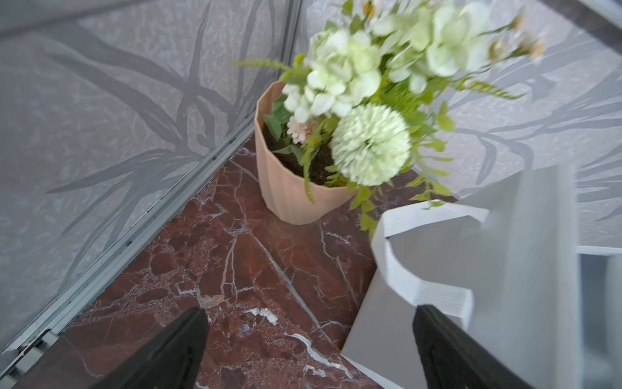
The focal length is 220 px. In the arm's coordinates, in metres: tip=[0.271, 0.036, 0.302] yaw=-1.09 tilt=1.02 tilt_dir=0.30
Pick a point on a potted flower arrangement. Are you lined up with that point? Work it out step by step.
Potted flower arrangement: at (289, 188)
Where the gripper would land, going straight down: (255, 323)
Error right in the picture ≈ 0.014 m
Error up in the picture ≈ 0.146 m
Picture right, in the arm's axes = (cos(yaw), sin(yaw)) = (cos(-1.09), sin(-1.09)) = (0.462, -0.887)
Picture up, in the arm's axes = (-sin(yaw), cos(yaw)) = (0.887, 0.462)
Move = error right * picture right + error up * picture up = 0.014 * (0.462, -0.887) + 0.146 * (0.887, 0.462) = (0.136, 0.055) m
New position = tip + move = (0.271, 0.036) + (0.136, 0.055) = (0.407, 0.091) m
Length of the move = sqrt(0.136^2 + 0.055^2) = 0.147 m
Lined up (within 0.02 m)? 0.147 >= 0.02, so no
